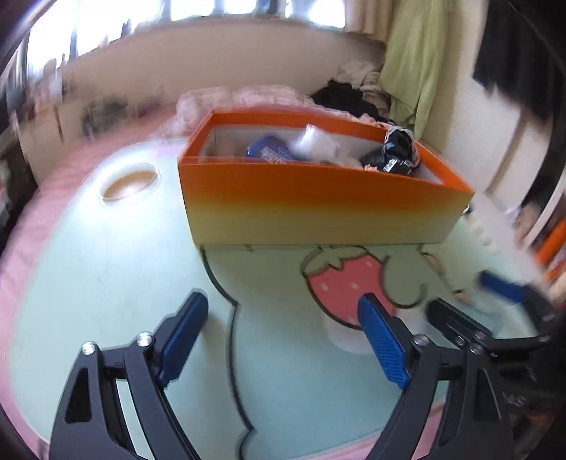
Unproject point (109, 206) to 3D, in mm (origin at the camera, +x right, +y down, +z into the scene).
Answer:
(-161, -30, 156)

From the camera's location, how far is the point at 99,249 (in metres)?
0.122

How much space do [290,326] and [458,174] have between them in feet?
3.598

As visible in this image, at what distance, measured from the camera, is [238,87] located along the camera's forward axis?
1015mm

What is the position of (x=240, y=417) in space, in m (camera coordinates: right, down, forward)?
(-0.018, 0.080, 0.071)

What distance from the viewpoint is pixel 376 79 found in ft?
3.064

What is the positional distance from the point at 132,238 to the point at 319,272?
0.137 meters

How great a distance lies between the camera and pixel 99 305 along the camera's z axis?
0.094 metres

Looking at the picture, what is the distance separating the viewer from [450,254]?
160 mm

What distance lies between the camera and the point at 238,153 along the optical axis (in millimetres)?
200

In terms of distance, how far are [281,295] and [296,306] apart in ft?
0.035

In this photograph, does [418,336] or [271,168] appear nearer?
[418,336]

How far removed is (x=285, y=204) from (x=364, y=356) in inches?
3.66

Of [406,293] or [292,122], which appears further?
[292,122]

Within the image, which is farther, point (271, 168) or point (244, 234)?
point (244, 234)

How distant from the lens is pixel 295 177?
0.104m

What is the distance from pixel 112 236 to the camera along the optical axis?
0.133 meters

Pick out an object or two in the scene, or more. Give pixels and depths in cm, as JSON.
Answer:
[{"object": "orange-to-yellow rectangular cardboard box", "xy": [318, 205], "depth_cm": 12.0}, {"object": "blue packet", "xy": [267, 150], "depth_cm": 16.2}]
